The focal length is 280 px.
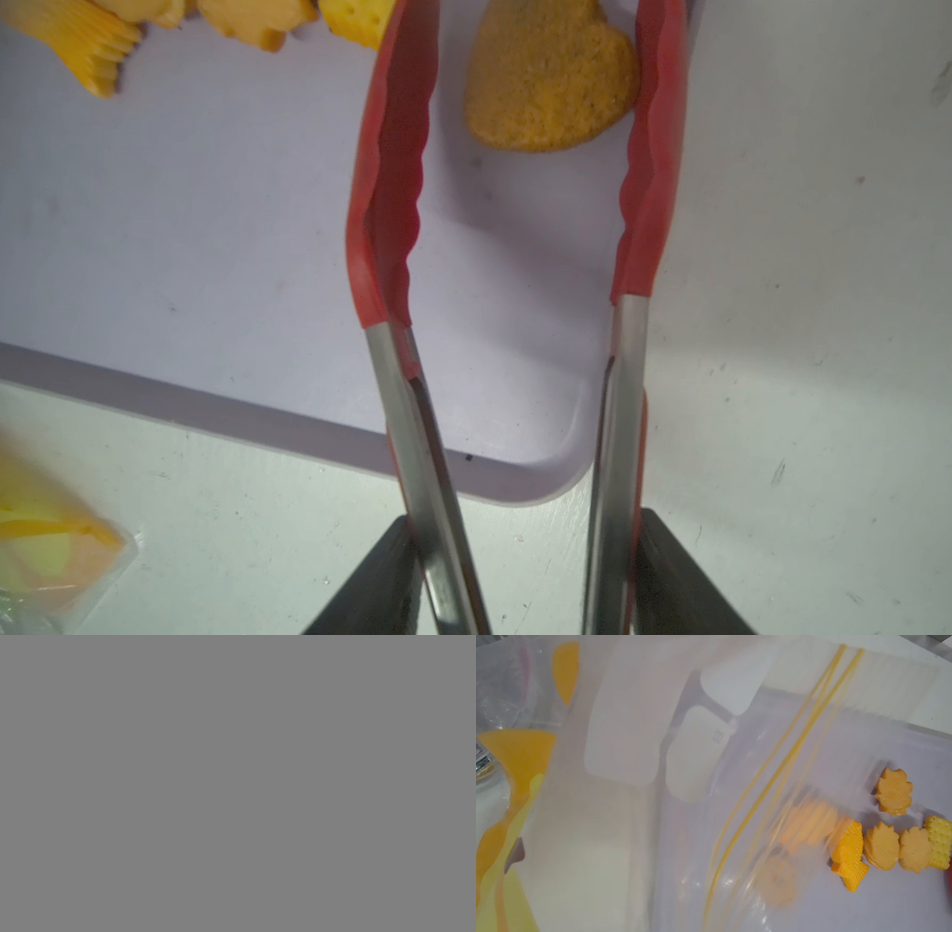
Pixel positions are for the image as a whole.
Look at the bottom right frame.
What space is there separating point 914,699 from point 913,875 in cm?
18.1

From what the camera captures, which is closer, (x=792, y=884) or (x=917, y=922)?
(x=792, y=884)

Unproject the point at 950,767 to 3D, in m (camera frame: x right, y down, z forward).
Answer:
(0.258, -0.016, 0.340)

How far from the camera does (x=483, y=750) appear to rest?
166 millimetres

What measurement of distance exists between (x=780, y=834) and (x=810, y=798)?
0.04m

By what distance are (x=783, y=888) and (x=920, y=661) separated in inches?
11.90

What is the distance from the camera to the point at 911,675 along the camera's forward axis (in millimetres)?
348

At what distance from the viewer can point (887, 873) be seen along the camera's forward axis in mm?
292

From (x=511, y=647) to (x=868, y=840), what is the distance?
1.066 ft

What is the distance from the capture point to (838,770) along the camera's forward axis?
11.31 inches

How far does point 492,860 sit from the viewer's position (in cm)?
16.2

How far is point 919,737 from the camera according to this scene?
328 mm

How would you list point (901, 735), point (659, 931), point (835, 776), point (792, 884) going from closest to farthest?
point (659, 931) < point (792, 884) < point (835, 776) < point (901, 735)

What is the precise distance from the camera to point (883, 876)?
289 mm

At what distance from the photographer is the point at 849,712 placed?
1.009 feet

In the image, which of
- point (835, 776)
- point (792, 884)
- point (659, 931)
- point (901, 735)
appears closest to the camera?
point (659, 931)

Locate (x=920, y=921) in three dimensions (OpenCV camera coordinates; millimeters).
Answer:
(206, 131, 300)

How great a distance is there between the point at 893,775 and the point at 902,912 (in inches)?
4.99

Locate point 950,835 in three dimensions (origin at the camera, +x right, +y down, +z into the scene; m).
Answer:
(0.241, 0.051, 0.314)

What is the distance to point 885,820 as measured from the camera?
0.29 m

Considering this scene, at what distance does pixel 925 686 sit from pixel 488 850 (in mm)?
453

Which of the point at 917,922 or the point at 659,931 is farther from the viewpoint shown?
the point at 917,922
